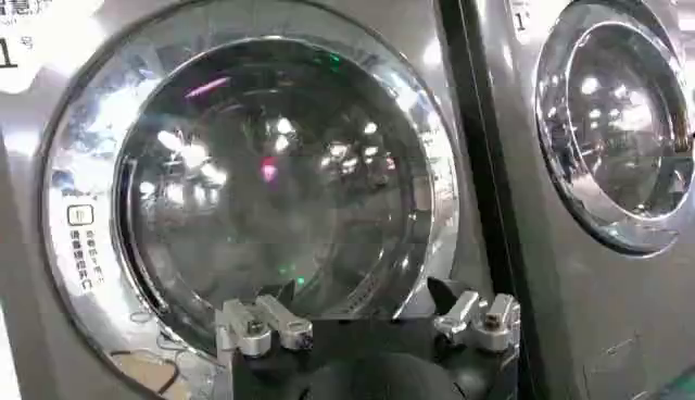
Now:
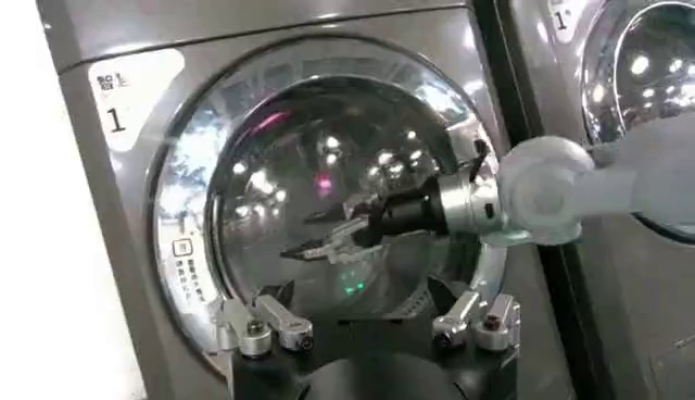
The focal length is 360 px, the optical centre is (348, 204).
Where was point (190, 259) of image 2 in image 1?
[89, 230]
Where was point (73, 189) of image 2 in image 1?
out of view
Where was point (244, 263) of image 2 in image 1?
[161, 241]
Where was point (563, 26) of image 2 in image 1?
[522, 27]
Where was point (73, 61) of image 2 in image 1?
out of view
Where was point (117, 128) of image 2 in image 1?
[7, 64]
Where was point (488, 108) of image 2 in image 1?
[446, 102]
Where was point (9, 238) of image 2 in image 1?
out of view
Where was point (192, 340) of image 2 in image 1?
[82, 329]
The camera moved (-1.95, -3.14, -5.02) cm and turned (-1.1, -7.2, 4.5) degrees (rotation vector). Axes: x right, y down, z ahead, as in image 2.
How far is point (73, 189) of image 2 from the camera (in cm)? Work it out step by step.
Match in image 1: out of view, so can't triangulate
Depth by eye ≈ 50.3 cm
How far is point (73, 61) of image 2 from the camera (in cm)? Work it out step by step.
Match in image 1: out of view, so can't triangulate
Depth by eye ≈ 47.6 cm
